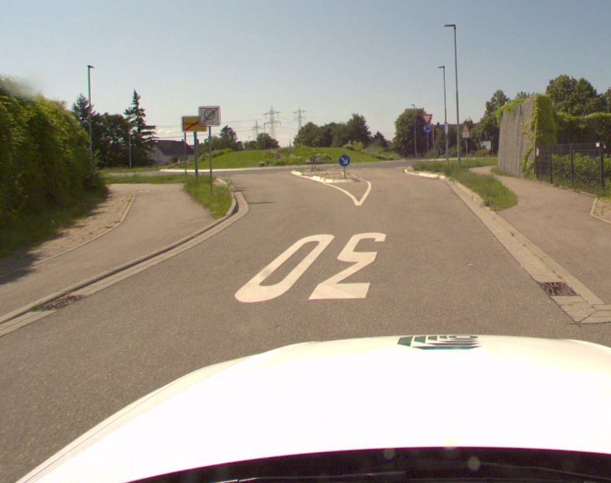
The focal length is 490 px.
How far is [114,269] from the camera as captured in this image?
8227 mm

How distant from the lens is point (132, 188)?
30829mm

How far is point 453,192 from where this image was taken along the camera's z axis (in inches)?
636

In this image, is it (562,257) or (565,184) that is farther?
(565,184)

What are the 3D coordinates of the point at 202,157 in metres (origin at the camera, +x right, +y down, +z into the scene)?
(-9.71, -8.54, 53.23)

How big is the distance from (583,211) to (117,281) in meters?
8.94

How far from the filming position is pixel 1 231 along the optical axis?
38.3 feet

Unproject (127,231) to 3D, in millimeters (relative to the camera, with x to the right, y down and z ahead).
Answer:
(-3768, -345, 12620)

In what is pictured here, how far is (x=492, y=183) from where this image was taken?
1615 cm

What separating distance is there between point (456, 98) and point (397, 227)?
691 inches

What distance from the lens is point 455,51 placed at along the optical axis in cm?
2400

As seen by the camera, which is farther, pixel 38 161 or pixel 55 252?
pixel 38 161

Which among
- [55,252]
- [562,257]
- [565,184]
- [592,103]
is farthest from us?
[592,103]

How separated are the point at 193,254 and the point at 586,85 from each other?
70891 mm

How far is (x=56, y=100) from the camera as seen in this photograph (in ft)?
82.8

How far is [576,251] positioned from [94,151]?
24944 mm

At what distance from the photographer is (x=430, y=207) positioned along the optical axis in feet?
41.5

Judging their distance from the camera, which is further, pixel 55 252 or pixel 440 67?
pixel 440 67

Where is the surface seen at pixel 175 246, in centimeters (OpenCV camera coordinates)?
(-215, 2, 978)

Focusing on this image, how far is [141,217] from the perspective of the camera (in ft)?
50.0

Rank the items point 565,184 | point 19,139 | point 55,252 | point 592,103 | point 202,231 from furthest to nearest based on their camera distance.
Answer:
point 592,103, point 565,184, point 19,139, point 202,231, point 55,252

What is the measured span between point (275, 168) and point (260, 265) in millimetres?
37308

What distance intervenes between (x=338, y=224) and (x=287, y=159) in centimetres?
3606
